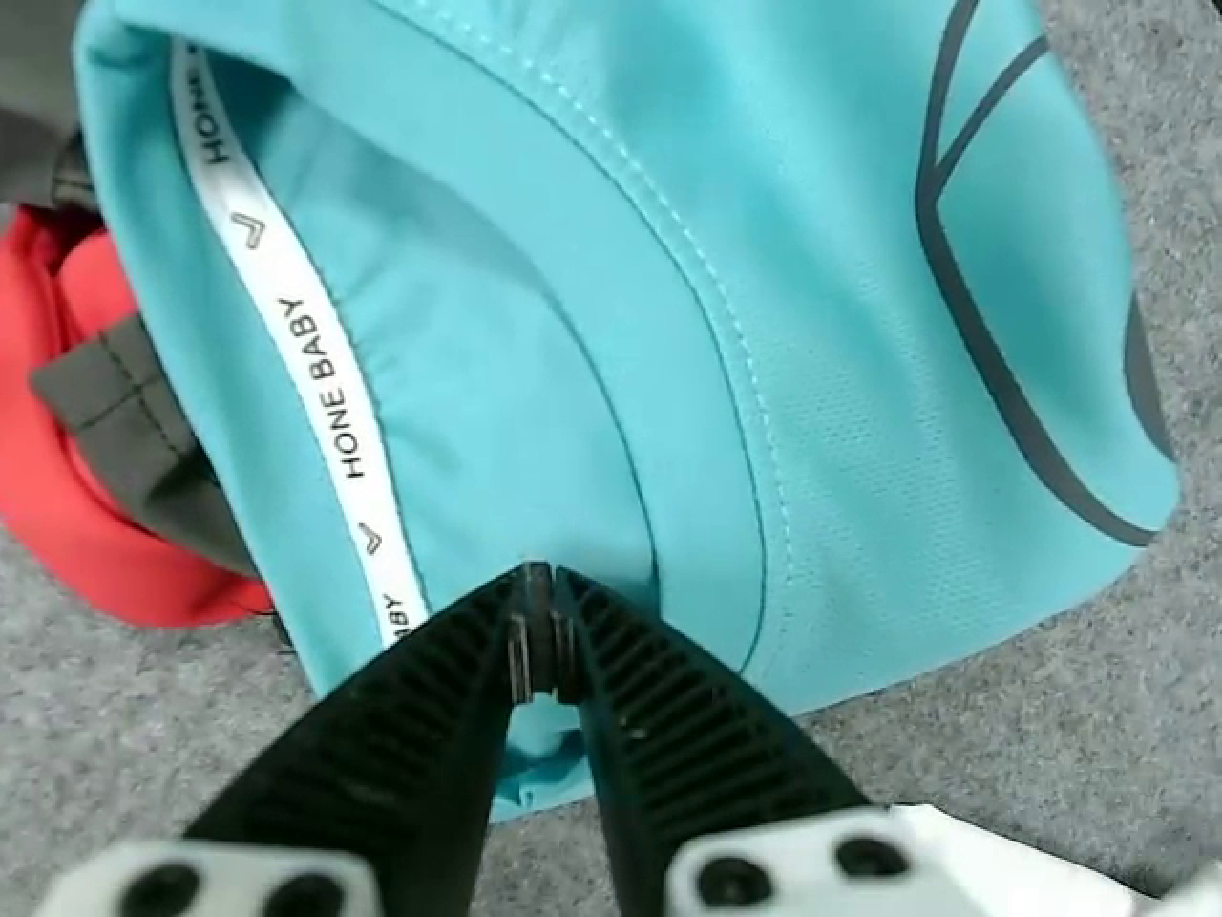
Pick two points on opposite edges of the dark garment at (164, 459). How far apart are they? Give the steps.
Physical size ≈ 1.8 cm
Endpoints: (103, 489), (200, 443)
Size in pixels = √((200 - 103)² + (489 - 443)²) = 107 px
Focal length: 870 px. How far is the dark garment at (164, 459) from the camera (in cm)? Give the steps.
Depth = focal length · physical size / size in pixels = 870 · 1.8 / 107 = 14.6 cm
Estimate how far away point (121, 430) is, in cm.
14.5
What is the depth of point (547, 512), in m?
0.151
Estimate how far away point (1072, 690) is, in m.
0.246
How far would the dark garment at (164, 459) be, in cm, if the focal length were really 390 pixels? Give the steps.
Depth = focal length · physical size / size in pixels = 390 · 1.8 / 107 = 6.6 cm
